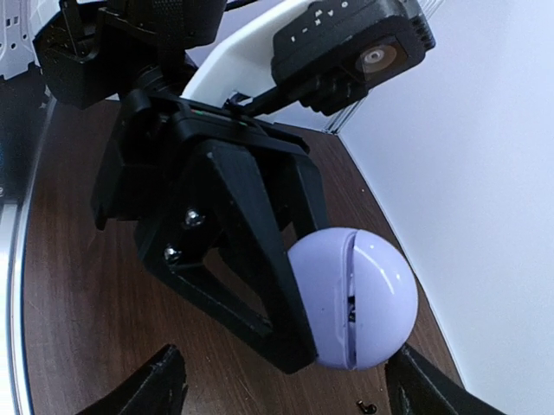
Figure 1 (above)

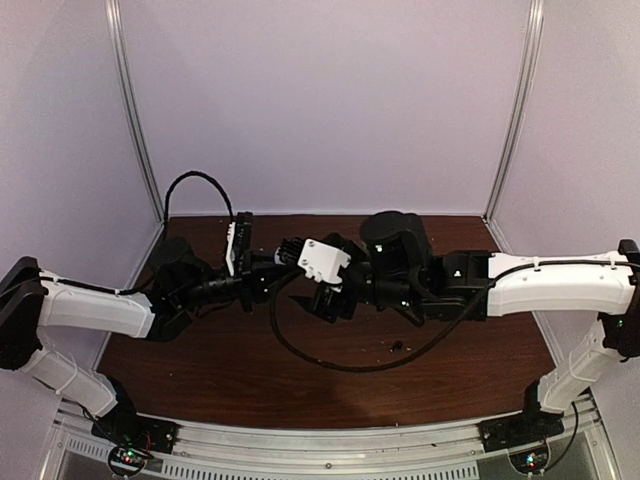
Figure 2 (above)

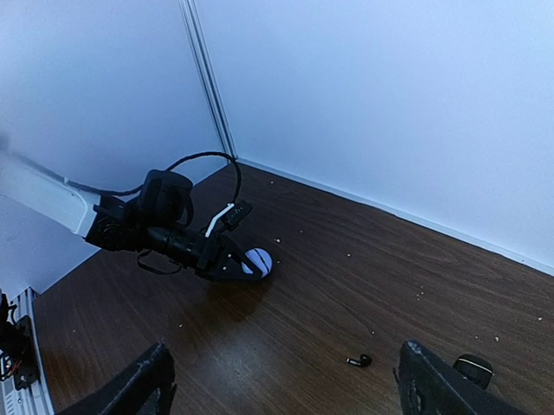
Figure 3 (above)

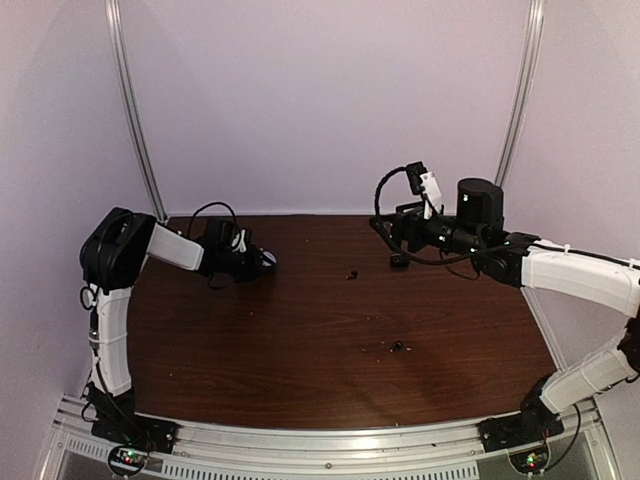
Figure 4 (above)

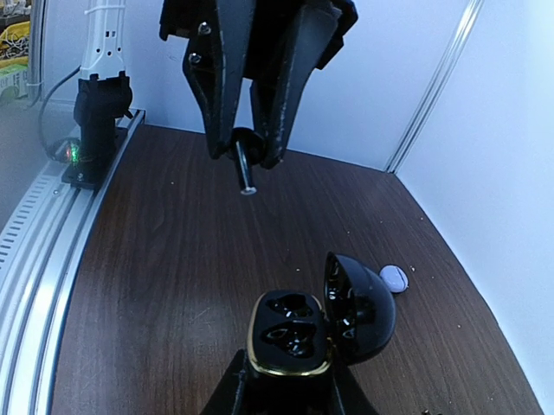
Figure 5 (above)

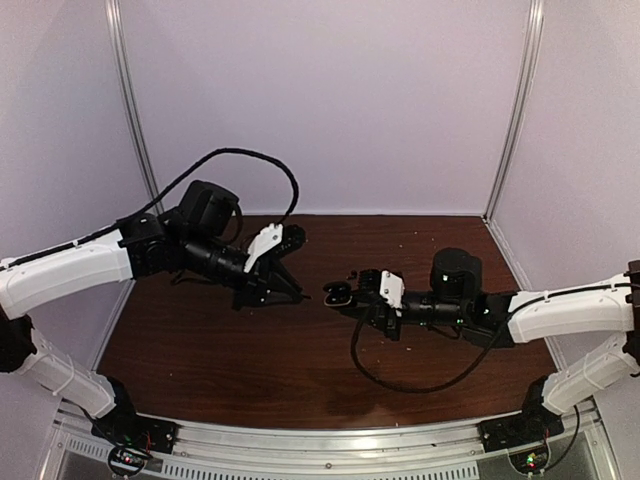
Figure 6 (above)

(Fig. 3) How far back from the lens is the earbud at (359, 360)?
~33.0 cm
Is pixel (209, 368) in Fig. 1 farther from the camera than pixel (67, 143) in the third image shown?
no
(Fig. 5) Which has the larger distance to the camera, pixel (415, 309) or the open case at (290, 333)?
pixel (415, 309)
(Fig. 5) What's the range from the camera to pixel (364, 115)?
~75.1 cm
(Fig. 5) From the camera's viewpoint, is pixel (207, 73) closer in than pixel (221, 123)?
no
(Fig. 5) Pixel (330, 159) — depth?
~73.6 cm
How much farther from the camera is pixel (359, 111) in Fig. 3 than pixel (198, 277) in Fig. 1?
40.7 cm
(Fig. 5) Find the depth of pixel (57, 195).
~34.2 cm
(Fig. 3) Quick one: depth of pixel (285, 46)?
~54.5 cm
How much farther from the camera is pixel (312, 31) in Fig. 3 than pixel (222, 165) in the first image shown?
39.3 cm
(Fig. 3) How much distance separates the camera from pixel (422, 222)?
~51.7 cm
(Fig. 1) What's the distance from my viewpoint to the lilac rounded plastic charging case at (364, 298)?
~8.2 cm
